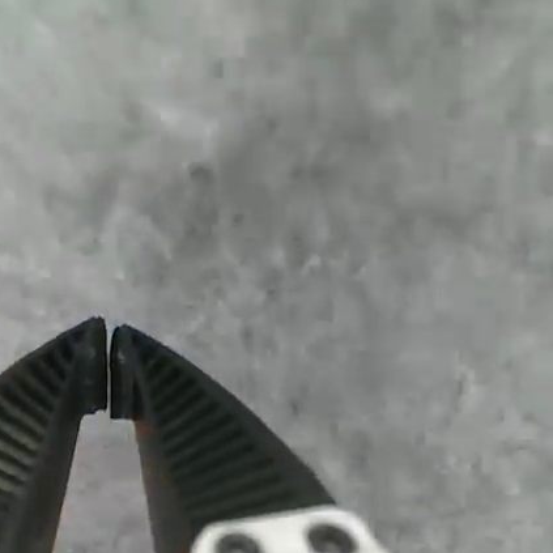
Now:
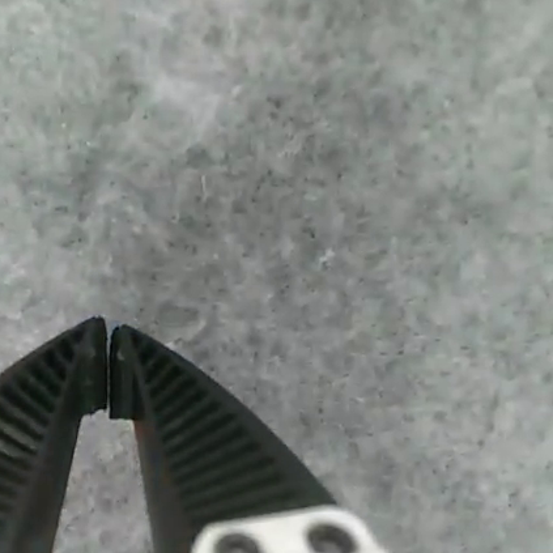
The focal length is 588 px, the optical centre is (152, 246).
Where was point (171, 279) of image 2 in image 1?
[176, 281]
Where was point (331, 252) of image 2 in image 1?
[317, 258]
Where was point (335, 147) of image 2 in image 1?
[322, 164]
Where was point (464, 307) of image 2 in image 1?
[438, 308]
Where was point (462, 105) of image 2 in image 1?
[438, 127]
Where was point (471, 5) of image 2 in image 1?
[451, 40]
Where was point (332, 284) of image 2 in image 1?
[319, 287]
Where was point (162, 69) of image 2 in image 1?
[168, 98]
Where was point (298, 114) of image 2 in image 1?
[290, 136]
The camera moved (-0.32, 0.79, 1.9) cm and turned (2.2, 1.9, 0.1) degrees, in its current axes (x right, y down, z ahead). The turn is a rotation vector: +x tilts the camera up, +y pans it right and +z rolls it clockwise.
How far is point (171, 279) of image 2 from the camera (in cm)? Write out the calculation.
In image 1: (176, 281)
Lens distortion: small
Without the rotation = (176, 281) rotated by (-2.2, -1.9, -0.1) degrees = (157, 304)
Disparity in y = 304 − 279 = 25 px
Pixels from centre = 304 − 246 = 58 px
Depth = (focal length × move down − pixels from centre × move ahead) / disparity = (588 × 0.79 − 58 × 1.9) / 25 = (464.52 − 110.2) / 25 = 354.32 / 25 = 14.2 cm
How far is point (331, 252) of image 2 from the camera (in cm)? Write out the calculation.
In image 1: (317, 258)
Lens distortion: small
Without the rotation = (317, 258) rotated by (-2.2, -1.9, -0.1) degrees = (296, 280)
Disparity in x = 296 − 331 = -35 px
Pixels from centre = 296 − 152 = 144 px
Depth = (focal length × move right − pixels from centre × move ahead) / disparity = (588 × (-0.32) − 144 × 1.9) / (-35) = (-188.16 − 273.6) / (-35) = -461.76 / (-35) = 13.2 cm
